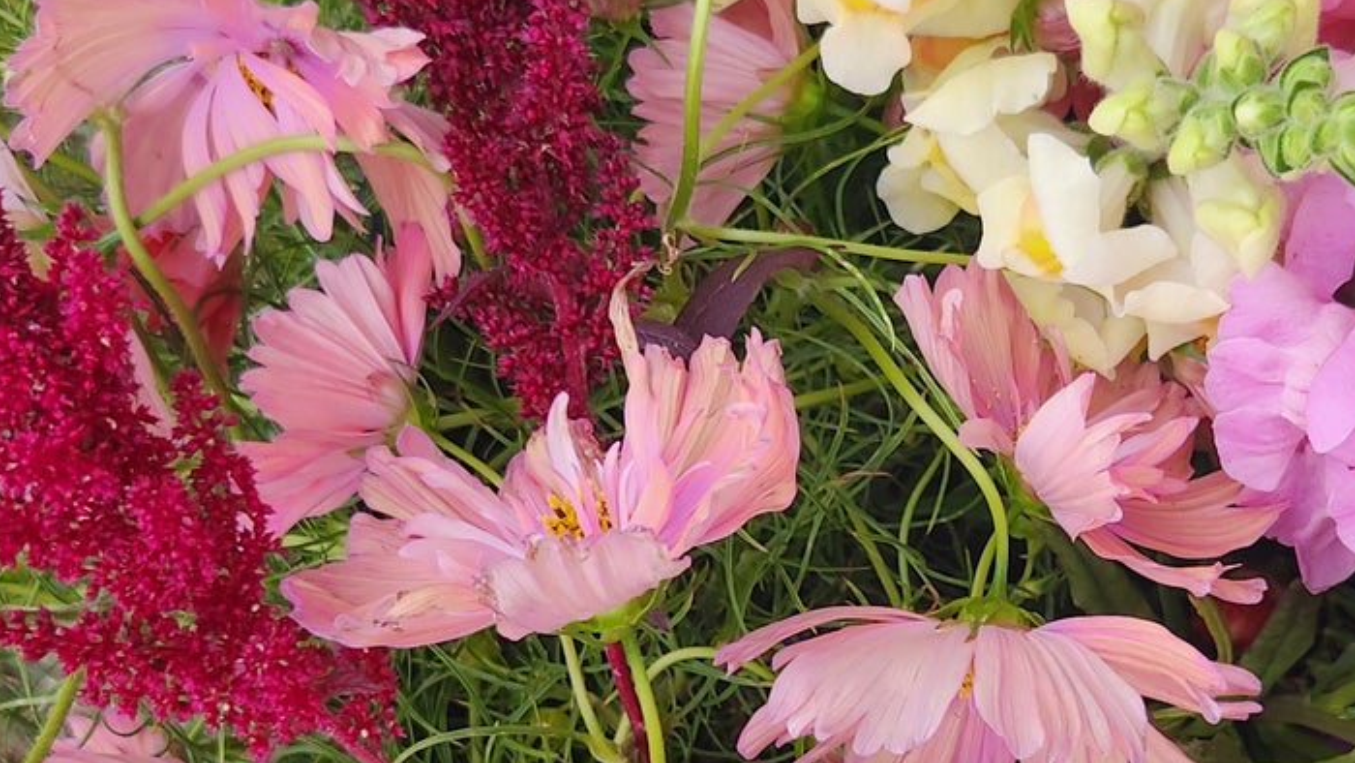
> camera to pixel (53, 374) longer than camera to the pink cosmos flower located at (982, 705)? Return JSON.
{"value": false}
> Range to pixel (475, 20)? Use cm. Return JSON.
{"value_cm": 43.6}
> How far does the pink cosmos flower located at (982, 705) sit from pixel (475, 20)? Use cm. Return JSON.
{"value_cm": 13.2}
